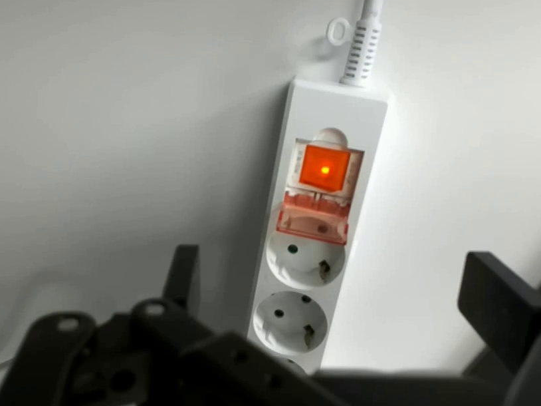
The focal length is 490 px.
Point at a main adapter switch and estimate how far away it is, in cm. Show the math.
Pixel: (325, 160)
Endpoints: (302, 164), (346, 173)
Size in the image = √((346 − 302)² + (173 − 164)²) = 45 px
Physical size ≈ 2.2 cm
Depth = focal length × physical size ÷ size in the image = 490 × 2.2 ÷ 45 = 24.0 cm
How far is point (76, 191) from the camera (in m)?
0.30
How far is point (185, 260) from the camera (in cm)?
14.2
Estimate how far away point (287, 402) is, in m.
0.08
